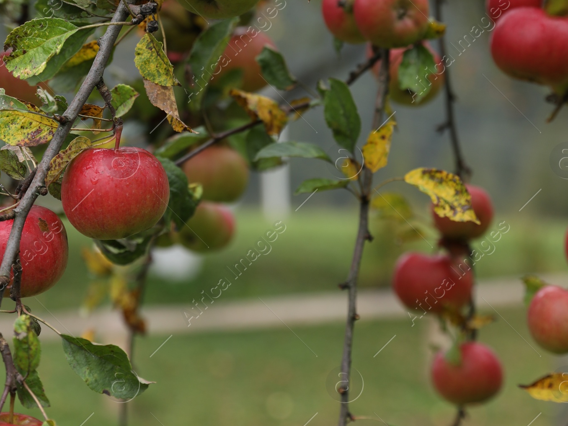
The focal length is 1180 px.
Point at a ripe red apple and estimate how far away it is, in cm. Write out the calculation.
Location: (114, 192)
Edge pixels: (60, 198), (169, 185)
Span in pixels = √((169 − 60)² + (198 − 185)²) = 110 px
True span ≈ 6.7 cm
Depth = focal length × true span ÷ span in pixels = 1180 × 6.7 ÷ 110 = 71.9 cm
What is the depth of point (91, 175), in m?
0.724
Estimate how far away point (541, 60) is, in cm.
103.8
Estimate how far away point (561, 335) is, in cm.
104.0
